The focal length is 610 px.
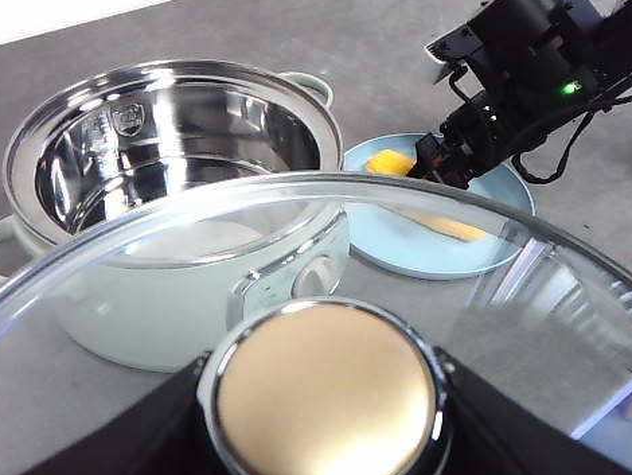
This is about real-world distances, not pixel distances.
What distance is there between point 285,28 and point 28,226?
571 millimetres

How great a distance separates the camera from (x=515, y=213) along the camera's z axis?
191 mm

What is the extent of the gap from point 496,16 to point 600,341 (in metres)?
0.325

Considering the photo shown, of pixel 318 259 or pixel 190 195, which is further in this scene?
pixel 318 259

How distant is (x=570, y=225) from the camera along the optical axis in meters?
0.595

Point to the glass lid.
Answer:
[529,287]

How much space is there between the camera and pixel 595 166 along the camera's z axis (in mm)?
661

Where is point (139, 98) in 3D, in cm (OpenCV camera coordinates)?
(-14.8, -11.6, 51.6)

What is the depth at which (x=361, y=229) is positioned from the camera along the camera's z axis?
513mm

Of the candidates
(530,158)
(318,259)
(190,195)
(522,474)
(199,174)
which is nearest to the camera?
(522,474)

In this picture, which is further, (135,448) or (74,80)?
(74,80)

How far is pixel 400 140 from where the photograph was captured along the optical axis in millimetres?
652

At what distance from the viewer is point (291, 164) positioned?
529mm

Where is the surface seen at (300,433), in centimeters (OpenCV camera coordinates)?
(-0.2, 3.0, 9.3)

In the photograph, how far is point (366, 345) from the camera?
4.11 inches

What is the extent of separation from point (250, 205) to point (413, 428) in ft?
0.398

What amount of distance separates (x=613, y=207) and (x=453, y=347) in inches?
9.79

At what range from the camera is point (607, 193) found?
0.631 metres
